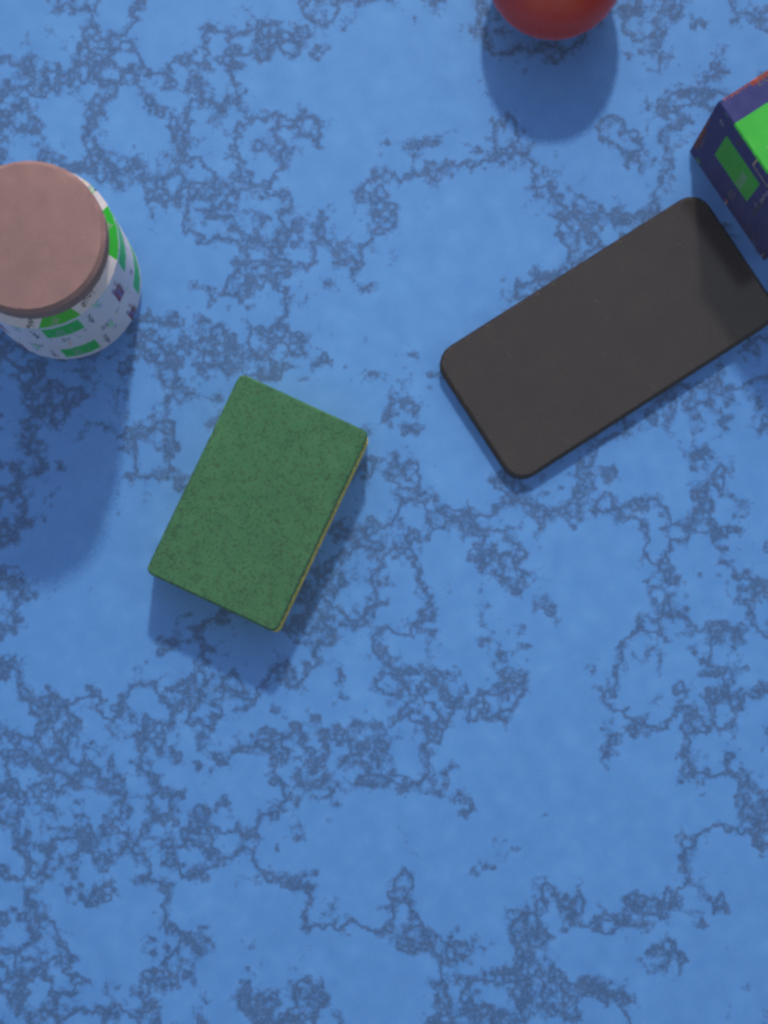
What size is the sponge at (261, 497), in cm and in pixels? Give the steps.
Real span ≈ 10.8 cm
Edge pixels: (212, 602), (305, 403)
Apparent span = √((305 − 212)² + (602 − 403)²) = 220 px
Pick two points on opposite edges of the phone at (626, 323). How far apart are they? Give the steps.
Real span ≈ 16.1 cm
Edge pixels: (473, 422), (739, 252)
Apparent span = √((739 − 473)² + (422 − 252)²) = 316 px
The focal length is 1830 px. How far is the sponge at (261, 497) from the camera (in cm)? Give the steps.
Distance from the camera = focal length × real span ÷ apparent span = 1830 × 10.8 ÷ 220 = 89.8 cm
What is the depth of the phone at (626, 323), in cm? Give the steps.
Distance from the camera = focal length × real span ÷ apparent span = 1830 × 16.1 ÷ 316 = 93.2 cm
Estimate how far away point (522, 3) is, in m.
0.90
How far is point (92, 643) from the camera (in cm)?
91.8
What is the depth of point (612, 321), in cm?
92.5
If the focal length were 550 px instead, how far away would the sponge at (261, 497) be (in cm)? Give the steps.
Distance from the camera = focal length × real span ÷ apparent span = 550 × 10.8 ÷ 220 = 27.0 cm
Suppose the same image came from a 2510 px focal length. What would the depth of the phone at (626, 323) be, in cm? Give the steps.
Distance from the camera = focal length × real span ÷ apparent span = 2510 × 16.1 ÷ 316 = 127.9 cm
